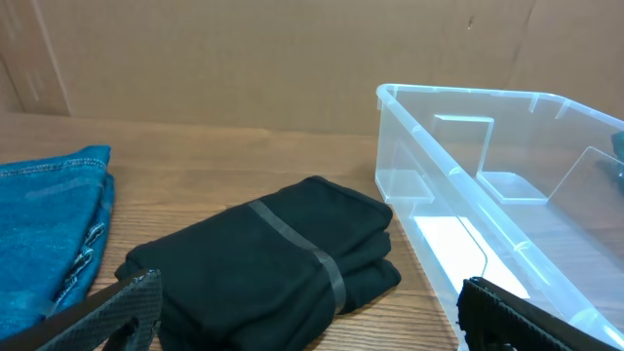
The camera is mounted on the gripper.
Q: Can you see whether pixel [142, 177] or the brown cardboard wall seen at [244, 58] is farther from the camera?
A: brown cardboard wall seen at [244, 58]
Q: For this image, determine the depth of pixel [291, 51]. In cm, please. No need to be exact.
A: 55
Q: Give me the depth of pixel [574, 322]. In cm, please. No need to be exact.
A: 14
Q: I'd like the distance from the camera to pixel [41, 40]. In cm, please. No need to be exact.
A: 53
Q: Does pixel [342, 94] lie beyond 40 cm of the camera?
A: Yes.
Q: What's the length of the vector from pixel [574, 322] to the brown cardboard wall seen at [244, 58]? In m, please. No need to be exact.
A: 0.55
